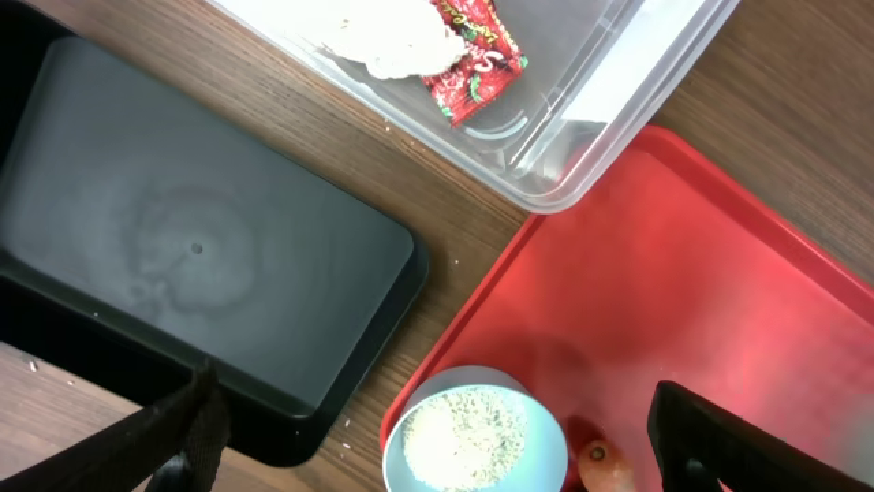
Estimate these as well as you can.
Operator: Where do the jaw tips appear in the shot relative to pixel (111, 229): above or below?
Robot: The jaw tips appear below pixel (111, 229) in the shot.
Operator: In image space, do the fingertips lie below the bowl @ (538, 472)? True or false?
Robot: False.
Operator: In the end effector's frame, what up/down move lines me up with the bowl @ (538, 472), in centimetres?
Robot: In the gripper's frame, the vertical correction needed to align with the bowl @ (538, 472) is 21.0 centimetres down.
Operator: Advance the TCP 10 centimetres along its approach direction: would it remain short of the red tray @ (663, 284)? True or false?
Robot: true
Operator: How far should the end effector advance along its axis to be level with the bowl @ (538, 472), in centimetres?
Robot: The bowl @ (538, 472) is 14.1 centimetres ahead.
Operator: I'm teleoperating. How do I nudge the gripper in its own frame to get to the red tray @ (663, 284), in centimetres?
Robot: Go 15.8 centimetres right, 8.8 centimetres down and 19.7 centimetres forward.
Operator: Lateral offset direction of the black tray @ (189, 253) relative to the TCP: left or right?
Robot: Left, as far as I can tell.
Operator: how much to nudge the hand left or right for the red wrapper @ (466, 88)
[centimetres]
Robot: That's 1.7 centimetres right.
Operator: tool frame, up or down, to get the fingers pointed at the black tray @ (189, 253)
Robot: It's down in the gripper's frame.
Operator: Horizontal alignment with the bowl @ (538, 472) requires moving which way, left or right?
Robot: Right!
